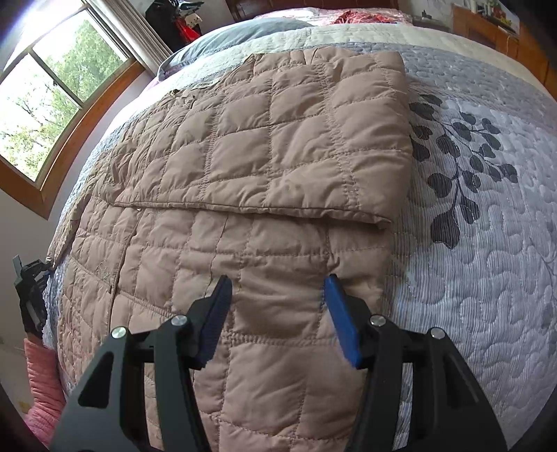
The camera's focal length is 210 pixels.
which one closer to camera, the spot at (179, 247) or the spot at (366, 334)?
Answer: the spot at (366, 334)
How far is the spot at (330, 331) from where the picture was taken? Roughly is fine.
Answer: around 4 inches
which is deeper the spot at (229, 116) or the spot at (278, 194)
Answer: the spot at (229, 116)
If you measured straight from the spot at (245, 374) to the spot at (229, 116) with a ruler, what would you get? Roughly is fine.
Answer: around 8 inches
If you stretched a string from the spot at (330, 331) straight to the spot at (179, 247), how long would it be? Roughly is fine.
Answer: around 5 inches
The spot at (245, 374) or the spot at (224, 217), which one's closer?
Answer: the spot at (245, 374)
